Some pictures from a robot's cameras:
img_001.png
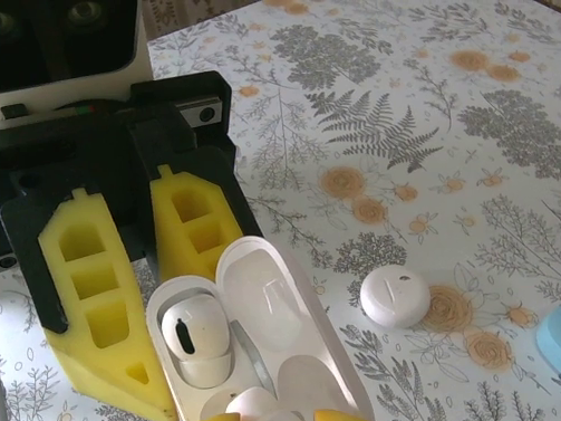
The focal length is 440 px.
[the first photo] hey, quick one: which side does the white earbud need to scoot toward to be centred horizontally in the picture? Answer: Right
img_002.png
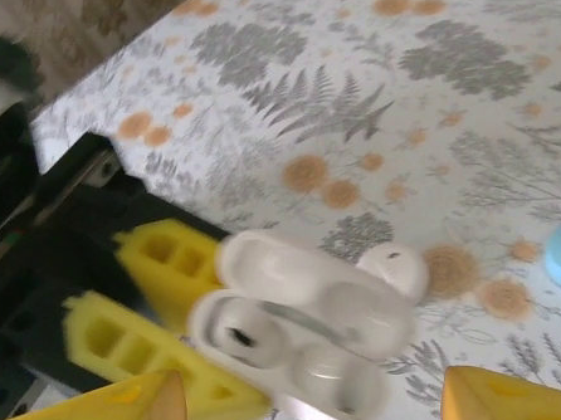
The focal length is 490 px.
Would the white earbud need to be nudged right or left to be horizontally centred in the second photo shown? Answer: Left
